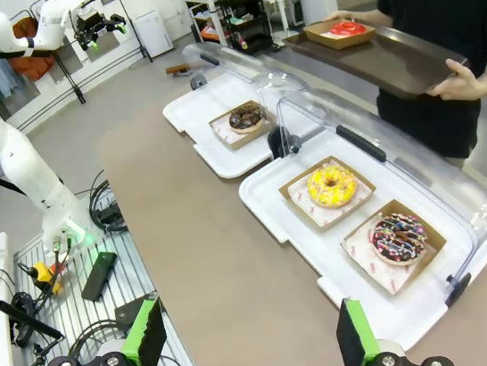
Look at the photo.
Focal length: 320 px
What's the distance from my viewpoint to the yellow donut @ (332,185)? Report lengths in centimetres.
60.4 centimetres

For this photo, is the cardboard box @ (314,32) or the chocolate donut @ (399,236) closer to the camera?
the chocolate donut

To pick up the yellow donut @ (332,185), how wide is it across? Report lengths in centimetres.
9.3 centimetres

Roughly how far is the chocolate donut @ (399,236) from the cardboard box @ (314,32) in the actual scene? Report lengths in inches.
20.6 inches

